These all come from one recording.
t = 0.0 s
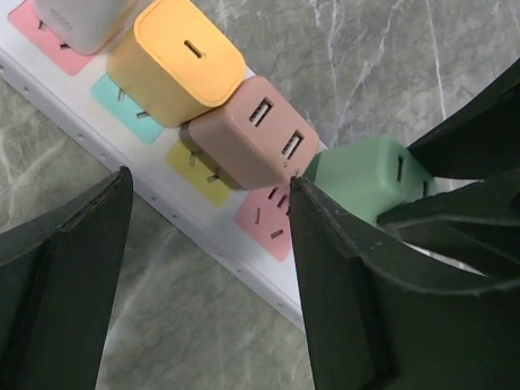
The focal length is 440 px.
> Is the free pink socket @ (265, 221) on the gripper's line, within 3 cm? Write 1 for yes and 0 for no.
0
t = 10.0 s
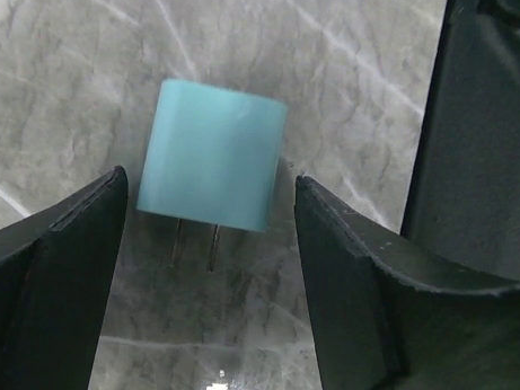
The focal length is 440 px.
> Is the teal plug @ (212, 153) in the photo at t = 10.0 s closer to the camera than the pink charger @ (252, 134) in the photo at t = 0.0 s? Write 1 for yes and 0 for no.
1
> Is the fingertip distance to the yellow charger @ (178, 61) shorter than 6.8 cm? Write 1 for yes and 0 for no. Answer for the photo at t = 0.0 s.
1
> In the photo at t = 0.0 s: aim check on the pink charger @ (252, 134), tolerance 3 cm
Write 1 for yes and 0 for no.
1
